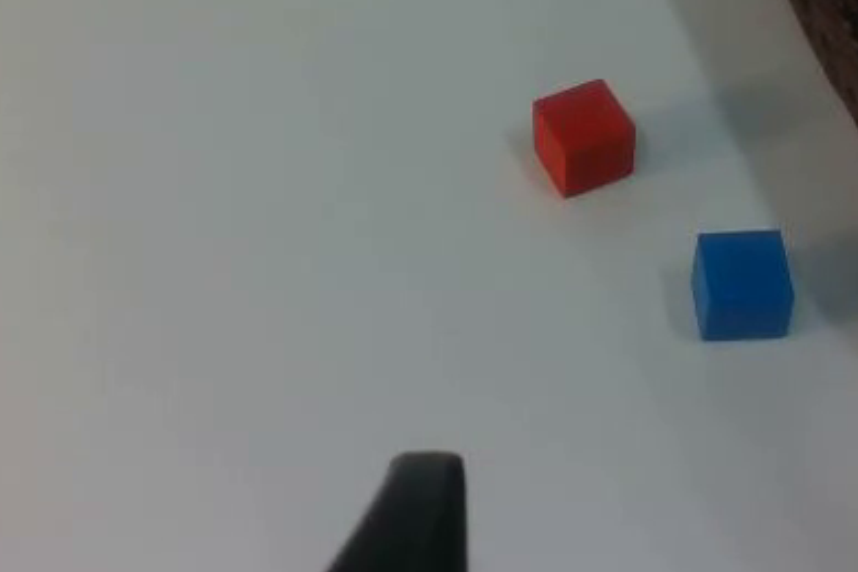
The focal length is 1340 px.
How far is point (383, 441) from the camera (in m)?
0.446
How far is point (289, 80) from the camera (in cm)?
55.6
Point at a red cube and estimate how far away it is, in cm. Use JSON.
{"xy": [584, 139], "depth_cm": 49.5}
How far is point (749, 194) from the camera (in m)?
0.512
